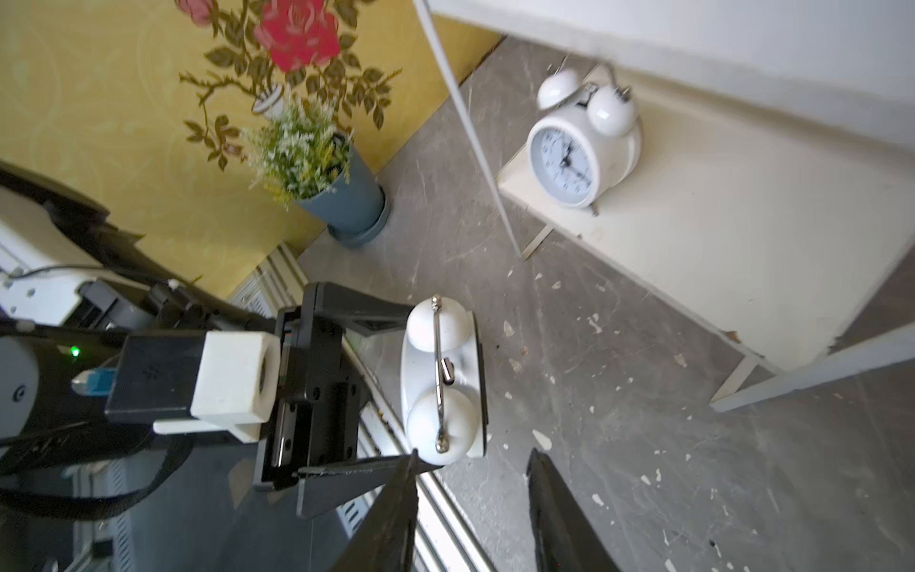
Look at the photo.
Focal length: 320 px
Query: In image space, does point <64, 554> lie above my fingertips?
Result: No.
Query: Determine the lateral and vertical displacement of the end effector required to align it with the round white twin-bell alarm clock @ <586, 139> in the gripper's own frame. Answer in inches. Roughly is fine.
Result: Go 3 inches to the right and 3 inches up.
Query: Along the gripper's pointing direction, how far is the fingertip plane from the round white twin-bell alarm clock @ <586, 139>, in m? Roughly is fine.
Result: Close to 0.19 meters.
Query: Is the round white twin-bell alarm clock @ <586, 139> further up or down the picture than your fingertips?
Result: In the picture, the round white twin-bell alarm clock @ <586, 139> appears further up.
